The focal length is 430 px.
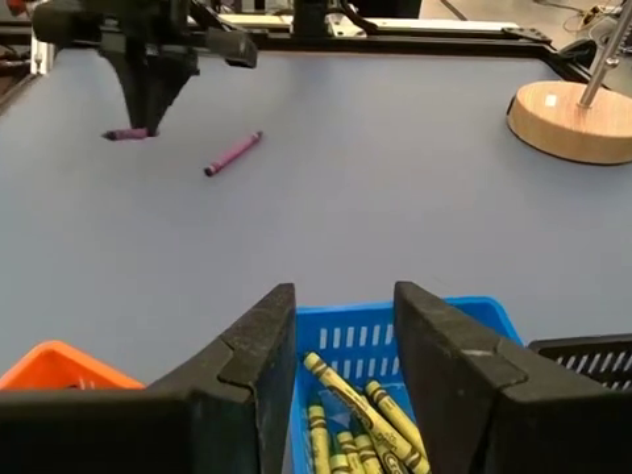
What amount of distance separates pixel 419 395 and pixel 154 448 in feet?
0.215

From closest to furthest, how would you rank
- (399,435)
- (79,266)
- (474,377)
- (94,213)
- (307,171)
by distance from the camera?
1. (474,377)
2. (399,435)
3. (79,266)
4. (94,213)
5. (307,171)

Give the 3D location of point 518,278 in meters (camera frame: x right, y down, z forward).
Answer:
(0.149, 0.031, 0.319)

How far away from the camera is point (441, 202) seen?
384 millimetres

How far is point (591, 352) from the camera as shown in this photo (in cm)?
21.9

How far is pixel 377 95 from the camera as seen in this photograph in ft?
1.788

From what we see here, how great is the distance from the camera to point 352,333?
22.7 centimetres

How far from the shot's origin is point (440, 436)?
80mm

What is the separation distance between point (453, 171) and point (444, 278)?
147 millimetres

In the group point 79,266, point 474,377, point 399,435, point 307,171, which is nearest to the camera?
point 474,377

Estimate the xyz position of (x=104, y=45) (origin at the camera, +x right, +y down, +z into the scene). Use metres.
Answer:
(-0.182, -0.165, 0.360)

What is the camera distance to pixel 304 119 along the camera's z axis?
0.488 meters

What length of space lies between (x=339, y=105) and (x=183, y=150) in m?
0.197

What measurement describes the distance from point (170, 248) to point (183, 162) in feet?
0.395

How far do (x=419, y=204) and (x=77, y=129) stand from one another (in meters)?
0.366

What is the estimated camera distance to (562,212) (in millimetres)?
381

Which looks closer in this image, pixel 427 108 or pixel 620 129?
pixel 620 129

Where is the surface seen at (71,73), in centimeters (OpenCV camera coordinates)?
(-32.9, -22.0, 56.2)

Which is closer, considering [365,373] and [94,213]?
[365,373]

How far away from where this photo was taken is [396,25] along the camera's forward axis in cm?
71.4

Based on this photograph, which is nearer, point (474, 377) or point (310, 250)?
point (474, 377)

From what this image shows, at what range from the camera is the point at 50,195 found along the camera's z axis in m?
0.365

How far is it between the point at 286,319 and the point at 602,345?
20.4 cm
